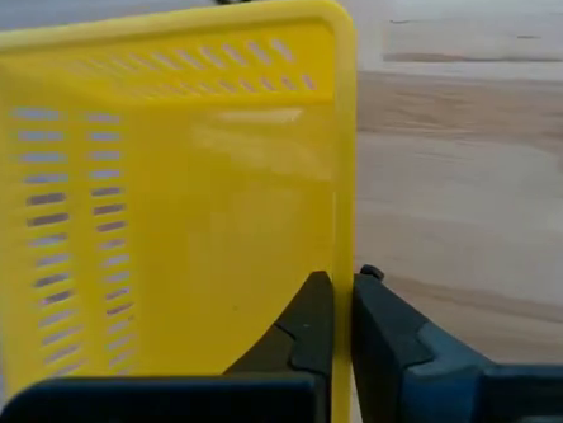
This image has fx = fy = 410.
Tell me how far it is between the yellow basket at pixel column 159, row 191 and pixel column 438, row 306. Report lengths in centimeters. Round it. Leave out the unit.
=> 15
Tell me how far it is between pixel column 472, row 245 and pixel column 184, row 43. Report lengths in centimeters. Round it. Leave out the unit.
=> 17
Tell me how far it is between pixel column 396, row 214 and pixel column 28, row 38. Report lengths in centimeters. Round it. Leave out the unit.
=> 18
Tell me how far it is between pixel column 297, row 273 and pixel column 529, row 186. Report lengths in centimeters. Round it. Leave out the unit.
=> 13
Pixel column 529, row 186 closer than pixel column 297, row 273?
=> No.
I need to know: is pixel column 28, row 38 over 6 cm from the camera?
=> Yes.
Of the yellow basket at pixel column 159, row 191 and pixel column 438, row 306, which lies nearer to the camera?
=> yellow basket at pixel column 159, row 191
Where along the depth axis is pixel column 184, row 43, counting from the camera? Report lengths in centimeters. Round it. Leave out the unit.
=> 12
